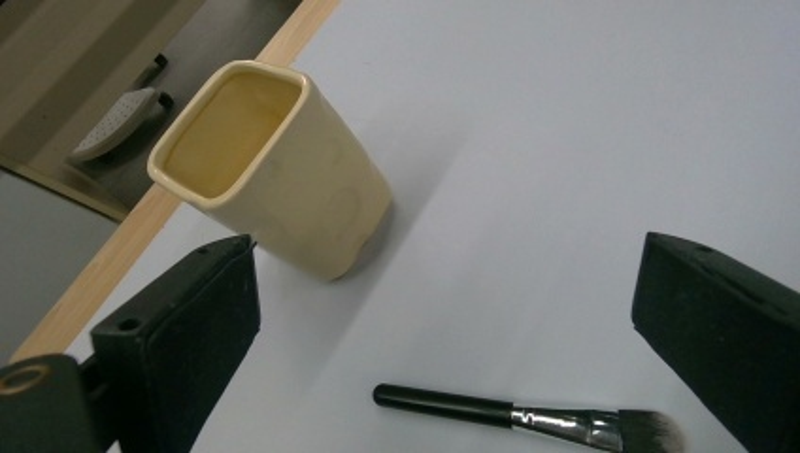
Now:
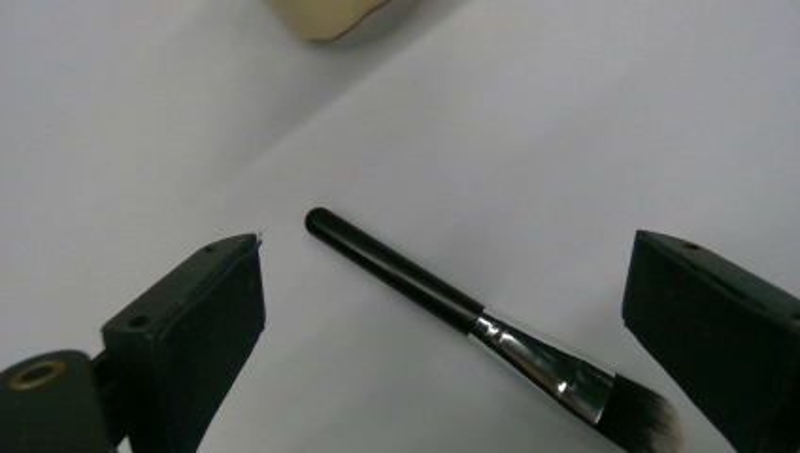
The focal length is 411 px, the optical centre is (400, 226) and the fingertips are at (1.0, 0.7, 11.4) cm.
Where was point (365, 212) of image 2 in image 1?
[409, 374]
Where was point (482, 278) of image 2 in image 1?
[508, 386]
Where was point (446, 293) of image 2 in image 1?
[482, 405]
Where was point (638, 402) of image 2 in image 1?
[640, 421]
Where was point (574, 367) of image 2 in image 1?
[589, 416]
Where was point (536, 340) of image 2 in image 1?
[556, 410]
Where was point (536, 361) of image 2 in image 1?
[564, 424]
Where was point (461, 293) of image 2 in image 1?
[493, 400]
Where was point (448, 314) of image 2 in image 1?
[491, 419]
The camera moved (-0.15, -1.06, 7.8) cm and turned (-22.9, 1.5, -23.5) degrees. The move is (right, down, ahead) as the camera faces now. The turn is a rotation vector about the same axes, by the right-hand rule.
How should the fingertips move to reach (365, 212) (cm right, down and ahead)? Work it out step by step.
Same point in image 1: (409, 374)
Lens distortion: small
Without the rotation = (409, 374) rotated by (22.9, -1.5, 23.5) degrees = (374, 198)
Parallax in y = 198 - 212 = -14 px
Pixels from centre = 198 - 226 = -28 px
Depth = (focal length * move down - pixels from centre * move ahead) / parallax = (411 * (-1.06) - (-28) * 7.8) / (-14) = (-435.66 - (-218.4)) / (-14) = -217.26 / (-14) = 15.5 cm
Right of the camera = (x - centre x) * depth / focal length = (365 - 400) * 15.5 / 411 = -1.3 cm
Down from the camera = (y - centre y) * depth / focal length = (212 - 226) * 15.5 / 411 = -0.5 cm
Offset = (right, down, depth) - fingertips = (-1.3, -0.5, 15.5) - (1.0, 0.7, 11.4) = (-2.3, -1.2, 4.1) cm
Would closing now pinch that exact spot? no
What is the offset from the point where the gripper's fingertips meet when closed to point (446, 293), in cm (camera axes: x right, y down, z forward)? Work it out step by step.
Same point in image 1: (482, 405)
Lens distortion: small
Without the rotation = (482, 405) rotated by (22.9, -1.5, 23.5) degrees = (425, 248)
Parallax in y = 248 - 293 = -45 px
Pixels from centre = 248 - 226 = 22 px
Depth = (focal length * move down - pixels from centre * move ahead) / parallax = (411 * (-1.06) - 22 * 7.8) / (-45) = (-435.66 - 171.6) / (-45) = -607.26 / (-45) = 13.5 cm
Right of the camera = (x - centre x) * depth / focal length = (446 - 400) * 13.5 / 411 = 1.5 cm
Down from the camera = (y - centre y) * depth / focal length = (293 - 226) * 13.5 / 411 = 2.2 cm
Offset = (right, down, depth) - fingertips = (1.5, 2.2, 13.5) - (1.0, 0.7, 11.4) = (0.5, 1.5, 2.1) cm
Would closing now pinch that exact spot? no
